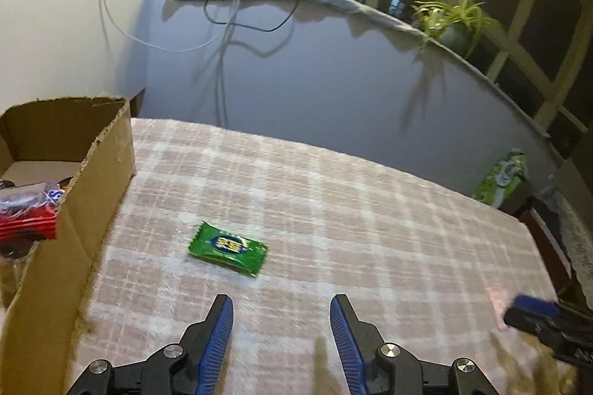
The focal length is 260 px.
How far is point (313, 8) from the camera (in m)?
0.42
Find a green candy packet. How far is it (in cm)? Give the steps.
Pixel: (212, 243)
Endpoints: (194, 237), (263, 262)
Apparent size = √((263 − 194)² + (262 − 237)²) = 73 px
Physical size ≈ 4.6 cm
Distance from the camera = focal length × physical size ÷ apparent size = 260 × 4.6 ÷ 73 = 16.4 cm
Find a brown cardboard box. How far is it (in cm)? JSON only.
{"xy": [84, 136], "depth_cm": 15.8}
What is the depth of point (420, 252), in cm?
21.3
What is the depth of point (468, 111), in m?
0.57
